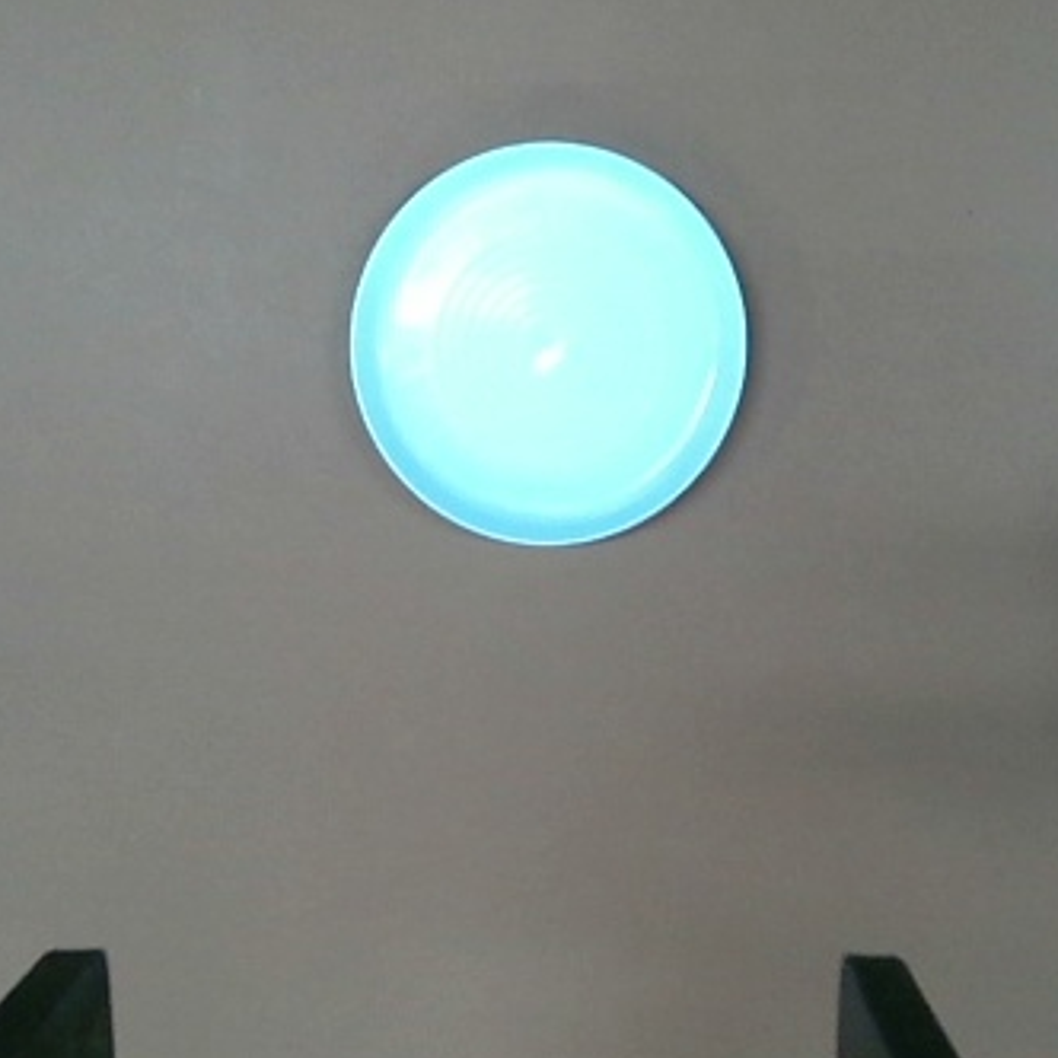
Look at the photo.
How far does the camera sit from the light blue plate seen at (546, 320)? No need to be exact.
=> 0.58 m
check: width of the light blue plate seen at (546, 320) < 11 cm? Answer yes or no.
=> no
